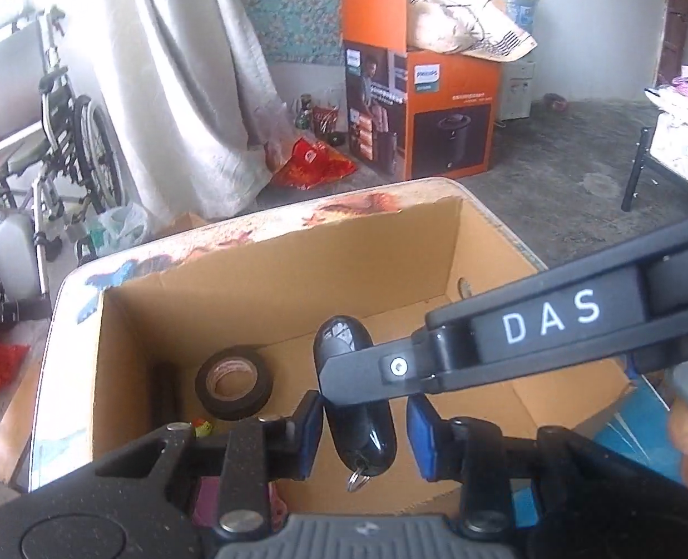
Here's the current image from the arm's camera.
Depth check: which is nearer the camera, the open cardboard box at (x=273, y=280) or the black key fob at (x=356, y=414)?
The black key fob.
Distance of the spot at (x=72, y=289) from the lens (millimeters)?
471 millimeters.
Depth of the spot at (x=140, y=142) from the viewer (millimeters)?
1115 millimeters.
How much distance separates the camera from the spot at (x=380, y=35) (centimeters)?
126.6 centimeters.
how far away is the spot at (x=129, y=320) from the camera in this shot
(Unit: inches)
12.5 inches.
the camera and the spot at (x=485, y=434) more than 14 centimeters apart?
Nope.
